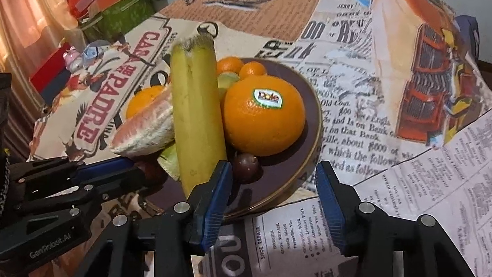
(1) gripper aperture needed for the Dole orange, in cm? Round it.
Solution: Roughly 6 centimeters.
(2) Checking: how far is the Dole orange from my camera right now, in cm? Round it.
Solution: Roughly 14 centimeters.
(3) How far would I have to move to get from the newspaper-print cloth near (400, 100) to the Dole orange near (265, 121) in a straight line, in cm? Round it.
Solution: Roughly 14 centimeters.
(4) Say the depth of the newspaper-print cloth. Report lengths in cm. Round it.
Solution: Roughly 18 centimeters.
